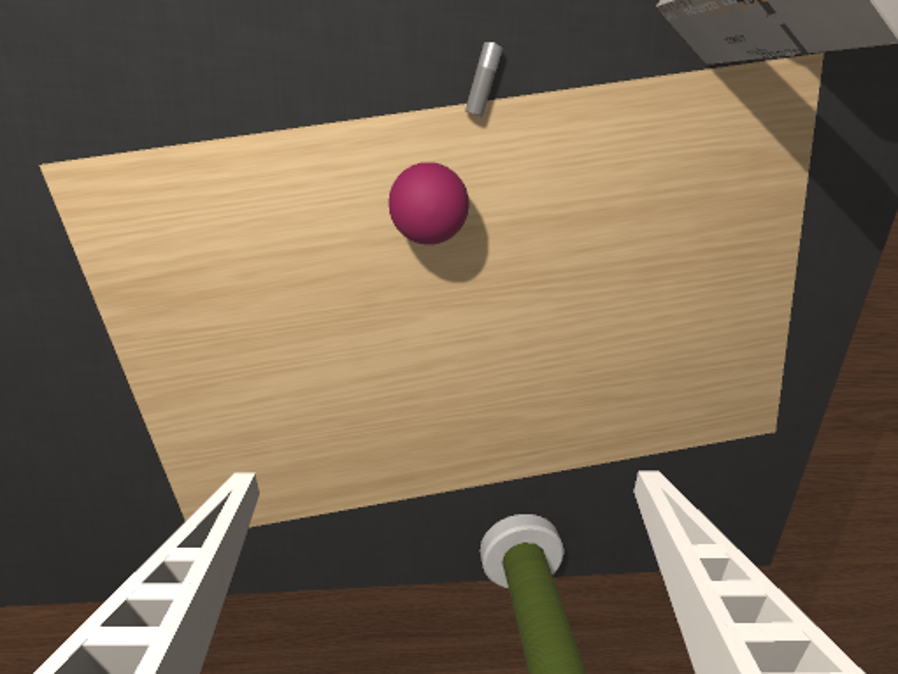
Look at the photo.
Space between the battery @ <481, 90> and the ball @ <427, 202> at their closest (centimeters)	4.5
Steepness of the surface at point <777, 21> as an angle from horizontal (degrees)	90
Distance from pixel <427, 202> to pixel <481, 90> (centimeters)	10.0
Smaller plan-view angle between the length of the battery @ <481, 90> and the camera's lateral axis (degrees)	73
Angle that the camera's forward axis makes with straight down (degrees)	24
